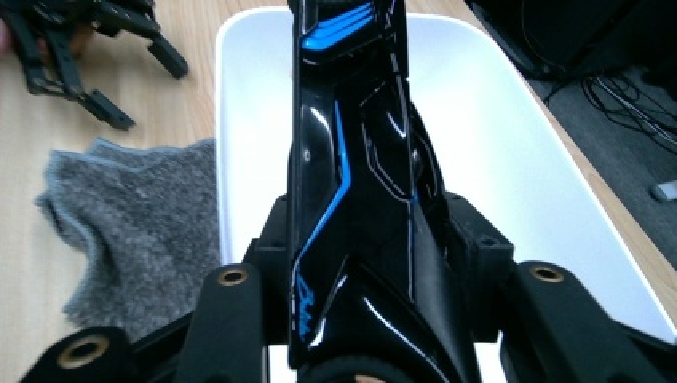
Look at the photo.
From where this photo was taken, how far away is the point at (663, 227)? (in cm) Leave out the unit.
138.9

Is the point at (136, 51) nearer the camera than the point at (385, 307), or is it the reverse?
point at (385, 307)

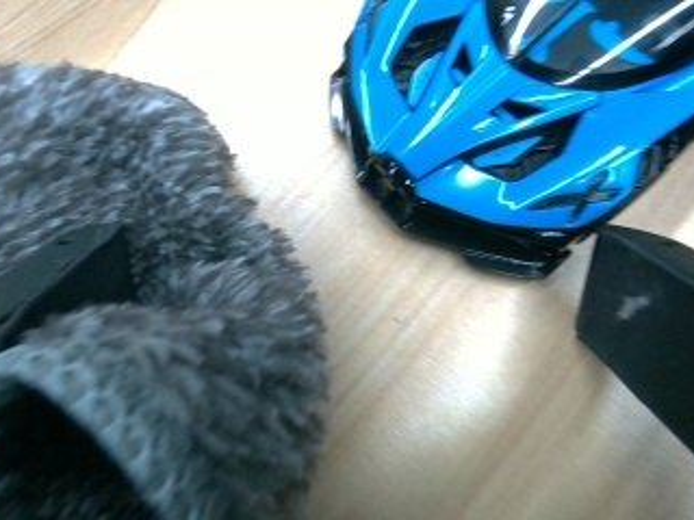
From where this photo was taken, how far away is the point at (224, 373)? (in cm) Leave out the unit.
6.8

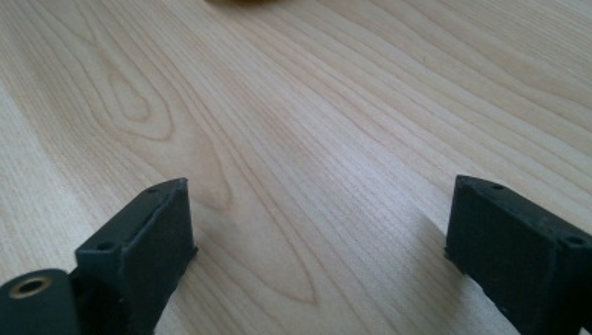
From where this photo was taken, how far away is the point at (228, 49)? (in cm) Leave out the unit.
14.5

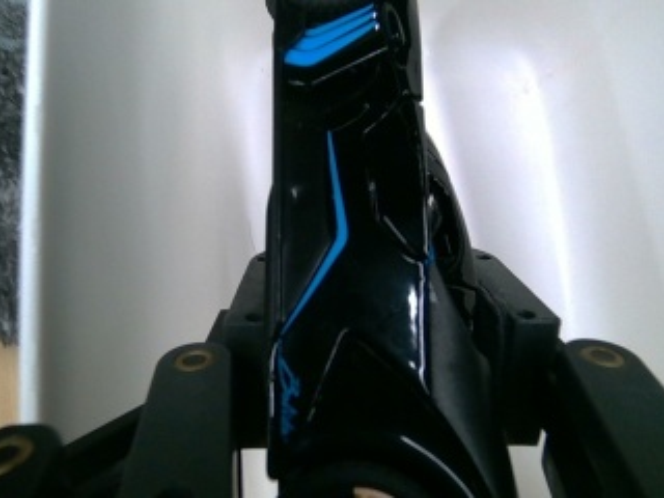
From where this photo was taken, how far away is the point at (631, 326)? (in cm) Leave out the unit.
22.0

